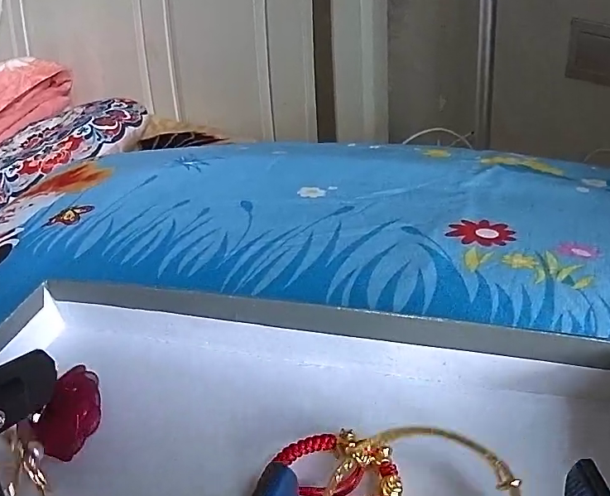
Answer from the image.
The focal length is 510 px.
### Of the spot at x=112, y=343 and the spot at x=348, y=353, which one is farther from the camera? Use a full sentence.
Between the spot at x=348, y=353 and the spot at x=112, y=343, the object deeper in the scene is the spot at x=112, y=343.

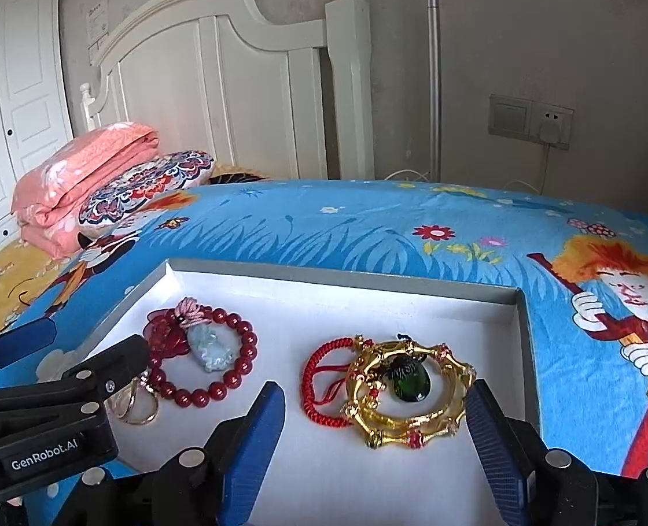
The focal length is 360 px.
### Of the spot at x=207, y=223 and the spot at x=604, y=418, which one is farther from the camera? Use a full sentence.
Between the spot at x=604, y=418 and the spot at x=207, y=223, the object deeper in the scene is the spot at x=207, y=223.

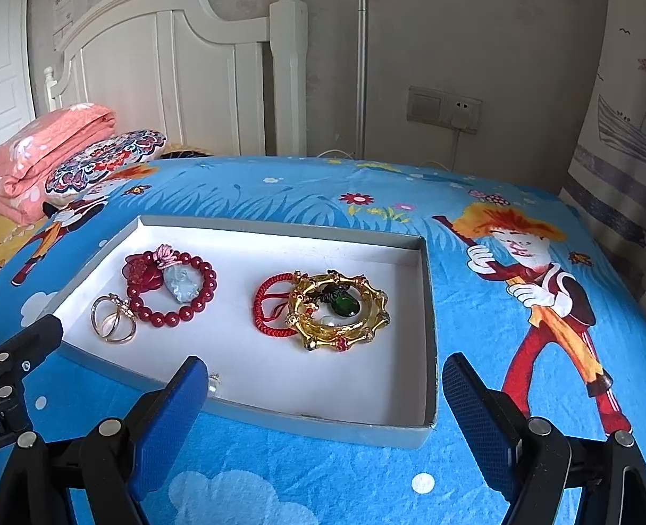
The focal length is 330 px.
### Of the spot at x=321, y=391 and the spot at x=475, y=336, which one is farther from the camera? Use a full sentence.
Between the spot at x=475, y=336 and the spot at x=321, y=391, the object deeper in the scene is the spot at x=475, y=336.

